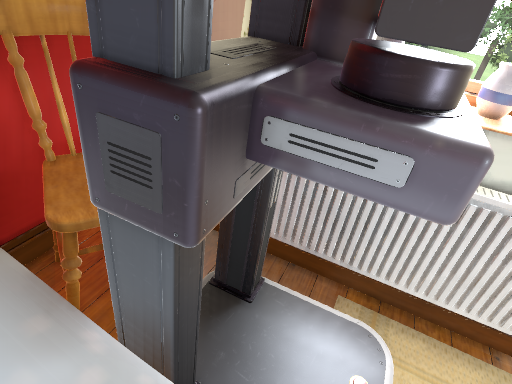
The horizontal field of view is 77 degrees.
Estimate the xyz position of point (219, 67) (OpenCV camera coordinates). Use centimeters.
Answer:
(-3.9, -13.4, 34.5)

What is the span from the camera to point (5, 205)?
3.538 ft

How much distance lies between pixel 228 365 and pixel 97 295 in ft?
2.088

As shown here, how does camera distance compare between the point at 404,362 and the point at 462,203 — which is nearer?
the point at 462,203

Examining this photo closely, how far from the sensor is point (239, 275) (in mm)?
883

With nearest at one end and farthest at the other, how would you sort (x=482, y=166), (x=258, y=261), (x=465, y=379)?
(x=482, y=166) < (x=258, y=261) < (x=465, y=379)

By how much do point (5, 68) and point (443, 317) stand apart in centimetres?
169.0

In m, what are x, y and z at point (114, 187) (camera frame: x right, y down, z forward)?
(-0.150, -0.005, 0.340)

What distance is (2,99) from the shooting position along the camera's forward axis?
96.1 centimetres

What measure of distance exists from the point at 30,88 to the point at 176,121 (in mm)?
886

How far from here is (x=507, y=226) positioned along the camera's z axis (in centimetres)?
90.7

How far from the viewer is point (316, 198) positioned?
1.126 metres

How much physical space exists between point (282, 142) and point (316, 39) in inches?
10.94

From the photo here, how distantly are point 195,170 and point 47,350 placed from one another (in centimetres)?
18.8

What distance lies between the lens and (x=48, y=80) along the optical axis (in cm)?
106.8

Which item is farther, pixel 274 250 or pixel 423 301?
pixel 274 250

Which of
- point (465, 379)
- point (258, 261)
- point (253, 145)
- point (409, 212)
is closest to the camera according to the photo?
point (409, 212)

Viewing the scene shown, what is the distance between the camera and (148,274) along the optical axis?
1.400ft

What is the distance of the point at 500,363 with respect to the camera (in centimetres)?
113.8

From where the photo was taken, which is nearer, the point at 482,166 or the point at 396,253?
the point at 482,166

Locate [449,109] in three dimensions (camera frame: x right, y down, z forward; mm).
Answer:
(213, -91, 353)

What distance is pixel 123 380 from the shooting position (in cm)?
26.3

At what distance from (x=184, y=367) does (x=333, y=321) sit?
46.8 cm
